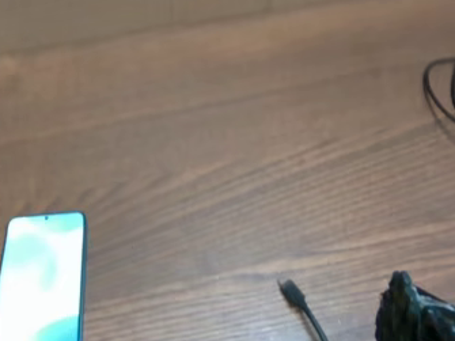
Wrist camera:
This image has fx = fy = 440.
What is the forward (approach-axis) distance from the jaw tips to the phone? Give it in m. 0.180 m
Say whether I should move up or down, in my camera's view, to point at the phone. down
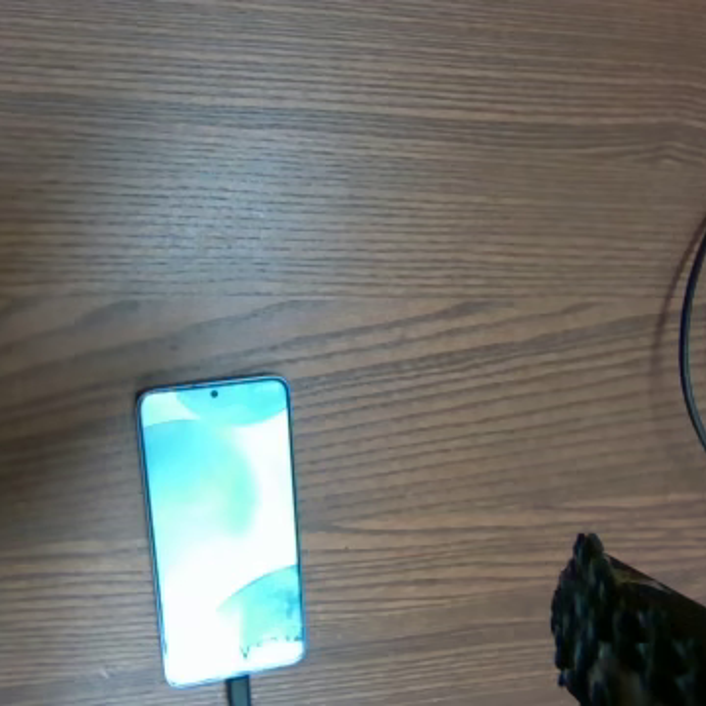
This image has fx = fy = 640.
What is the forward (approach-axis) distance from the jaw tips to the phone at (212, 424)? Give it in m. 0.192 m
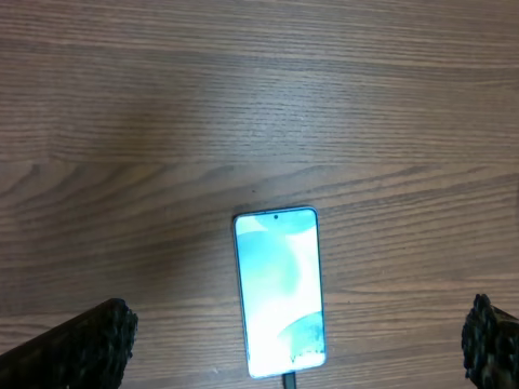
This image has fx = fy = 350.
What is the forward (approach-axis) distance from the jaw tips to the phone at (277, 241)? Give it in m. 0.190 m
